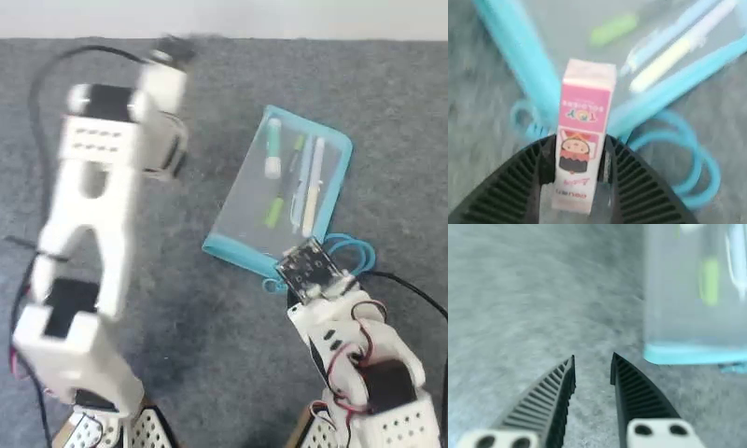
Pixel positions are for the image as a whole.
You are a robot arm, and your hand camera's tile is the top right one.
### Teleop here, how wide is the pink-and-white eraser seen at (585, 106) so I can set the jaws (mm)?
17 millimeters.

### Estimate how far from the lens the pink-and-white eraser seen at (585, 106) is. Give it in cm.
10.4 centimeters.

